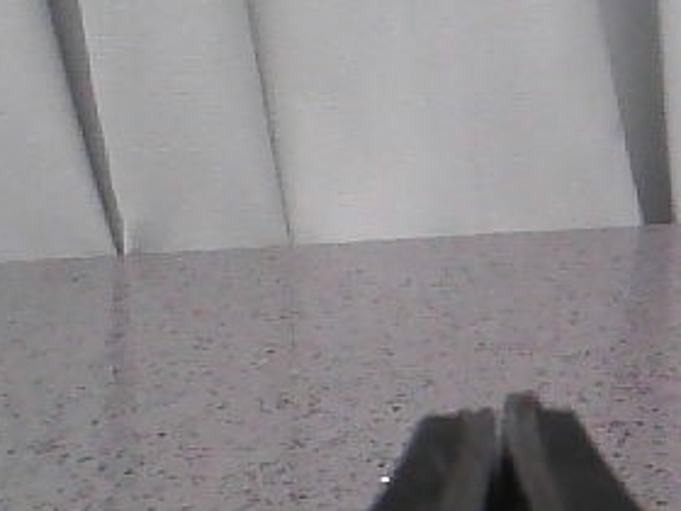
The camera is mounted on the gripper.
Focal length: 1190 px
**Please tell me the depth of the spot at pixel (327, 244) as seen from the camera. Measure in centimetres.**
63.6 cm.

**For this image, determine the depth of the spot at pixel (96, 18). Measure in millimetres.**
604 mm.

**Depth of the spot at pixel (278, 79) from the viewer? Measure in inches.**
24.8 in.

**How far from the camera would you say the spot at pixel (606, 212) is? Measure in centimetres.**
62.6 cm.

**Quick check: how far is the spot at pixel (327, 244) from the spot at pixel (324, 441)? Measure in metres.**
0.235 m.

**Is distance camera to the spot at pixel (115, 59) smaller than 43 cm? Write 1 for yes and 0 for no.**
0

